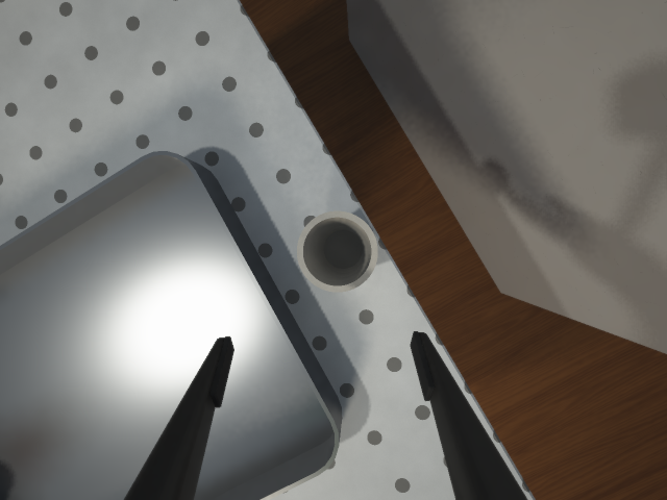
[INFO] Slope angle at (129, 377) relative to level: 0°
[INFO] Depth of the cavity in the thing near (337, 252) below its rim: 0.067 m
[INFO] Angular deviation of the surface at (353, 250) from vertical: 90°
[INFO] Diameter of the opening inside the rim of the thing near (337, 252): 0.044 m
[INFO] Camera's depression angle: 85°
